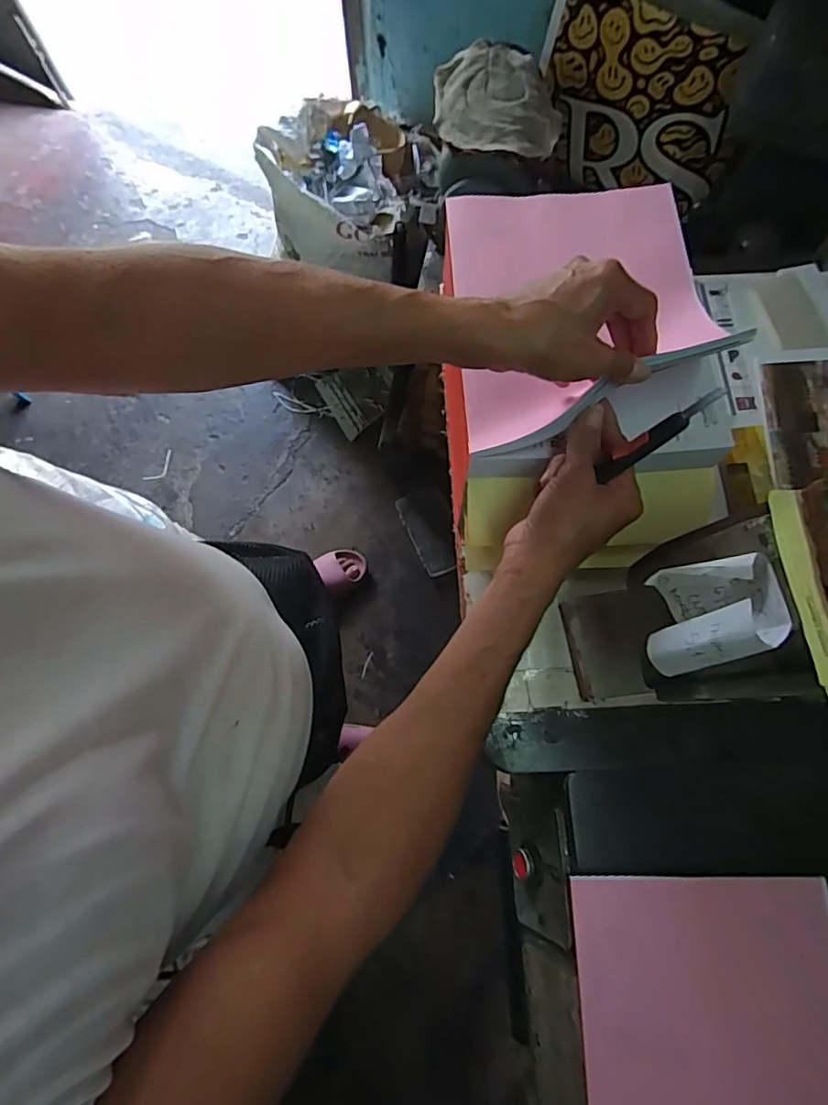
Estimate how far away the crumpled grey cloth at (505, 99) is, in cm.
77.1
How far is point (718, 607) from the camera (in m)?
0.315
